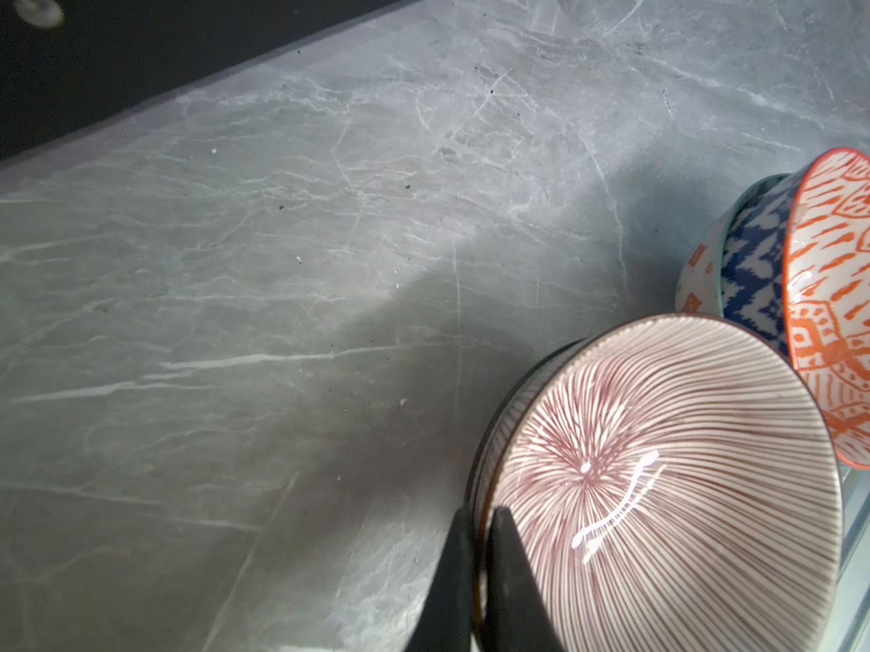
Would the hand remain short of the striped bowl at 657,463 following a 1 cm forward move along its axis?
Yes

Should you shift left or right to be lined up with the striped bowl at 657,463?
Hmm, right.

